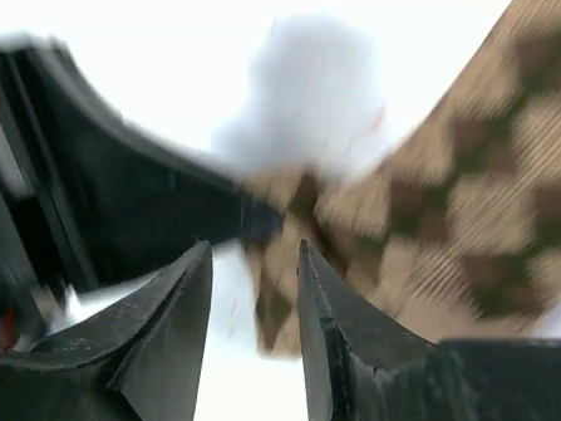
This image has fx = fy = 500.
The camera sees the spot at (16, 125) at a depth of 16.0 cm.
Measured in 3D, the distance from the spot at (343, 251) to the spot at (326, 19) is 10.3 cm.
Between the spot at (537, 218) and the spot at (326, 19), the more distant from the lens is the spot at (326, 19).
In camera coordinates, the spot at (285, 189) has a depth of 20.3 cm.
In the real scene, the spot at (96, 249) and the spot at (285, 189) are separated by 7.8 cm, point to point.
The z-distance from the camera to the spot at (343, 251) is 20.0 cm.
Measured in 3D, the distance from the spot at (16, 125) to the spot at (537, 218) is 17.2 cm.
